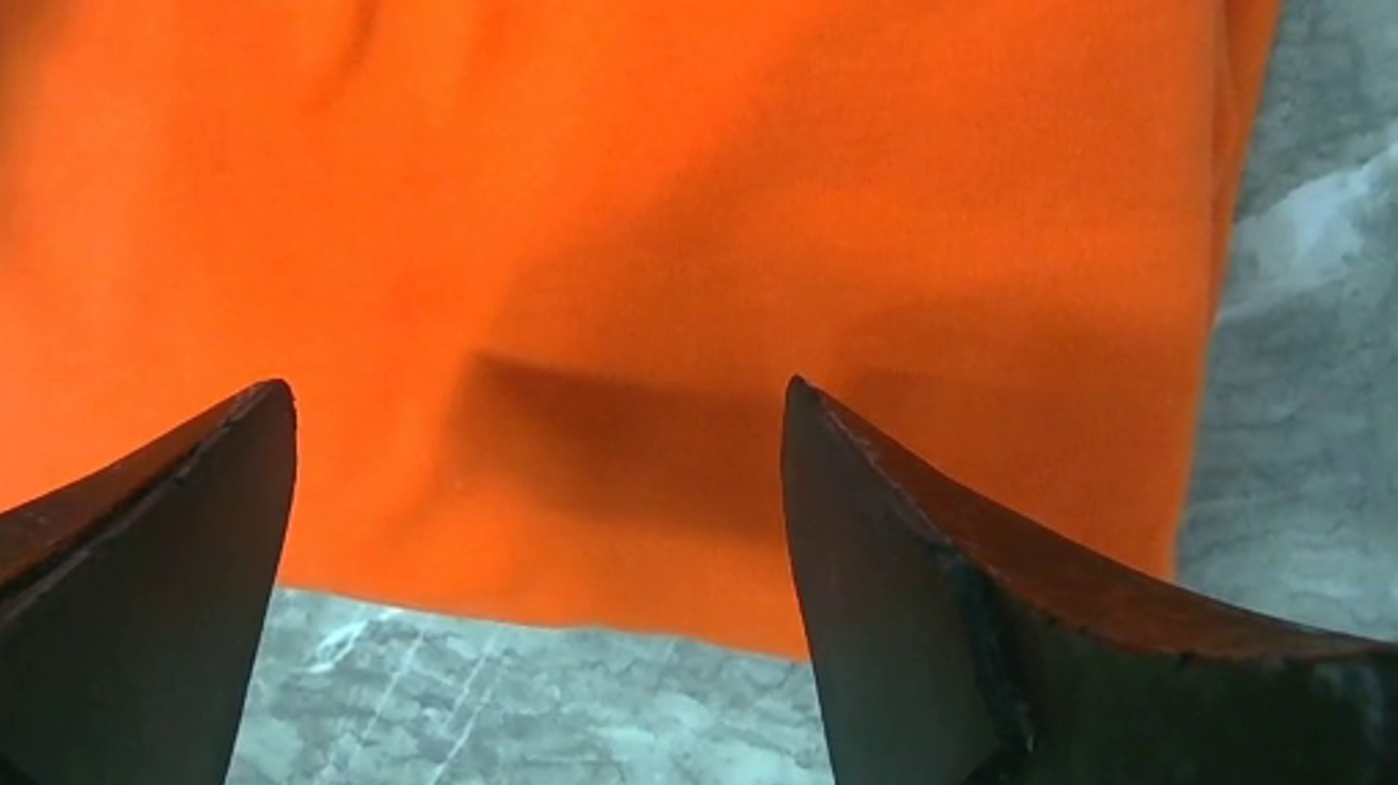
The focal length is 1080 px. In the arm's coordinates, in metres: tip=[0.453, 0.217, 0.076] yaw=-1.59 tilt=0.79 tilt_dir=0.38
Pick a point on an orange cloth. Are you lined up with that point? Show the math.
Orange cloth: at (534, 39)
Going straight down, the gripper lands at: (597, 367)
Gap right in the picture ≈ -0.011 m
Gap up in the picture ≈ 0.051 m
Picture right, in the arm's axes = (cos(yaw), sin(yaw)) = (cos(-1.59), sin(-1.59)) = (-0.019, -1.000)
Picture up, in the arm's axes = (-sin(yaw), cos(yaw)) = (1.000, -0.019)
Move = gap right × picture right + gap up × picture up = -0.011 × (-0.019, -1.000) + 0.051 × (1.000, -0.019) = (0.051, 0.010) m
New position = tip + move = (0.453, 0.217) + (0.051, 0.010) = (0.504, 0.227) m
Distance to move = √(0.051² + 0.010²) = 0.052 m
Lined up (within 0.02 m)? 0.052 ≥ 0.02, so no
